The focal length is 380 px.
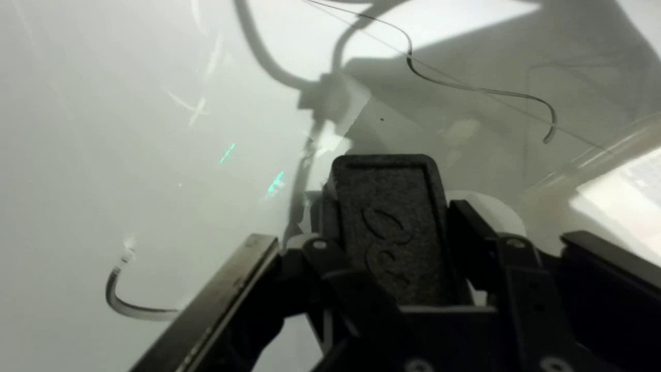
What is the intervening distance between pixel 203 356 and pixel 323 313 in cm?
4.1

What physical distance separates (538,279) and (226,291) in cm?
8.2

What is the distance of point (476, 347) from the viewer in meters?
0.085

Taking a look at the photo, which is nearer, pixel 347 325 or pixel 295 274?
pixel 347 325

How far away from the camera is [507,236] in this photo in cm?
13.0

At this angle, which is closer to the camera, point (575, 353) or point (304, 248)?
point (575, 353)

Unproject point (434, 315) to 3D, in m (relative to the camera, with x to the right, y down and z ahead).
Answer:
(0.026, 0.032, 0.095)

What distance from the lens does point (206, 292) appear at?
9.9cm

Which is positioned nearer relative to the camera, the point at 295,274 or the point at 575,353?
the point at 575,353

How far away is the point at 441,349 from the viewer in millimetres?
84

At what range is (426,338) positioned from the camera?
3.42 inches

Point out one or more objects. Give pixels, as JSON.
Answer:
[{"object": "black block", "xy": [384, 190]}]

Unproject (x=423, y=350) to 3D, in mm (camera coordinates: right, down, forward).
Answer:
(18, 32, 74)

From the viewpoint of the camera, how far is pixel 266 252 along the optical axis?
4.52 inches

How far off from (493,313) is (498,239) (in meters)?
0.038

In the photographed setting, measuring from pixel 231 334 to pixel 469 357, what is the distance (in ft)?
0.176

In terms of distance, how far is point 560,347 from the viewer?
7.5 cm

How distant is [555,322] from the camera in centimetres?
8.4
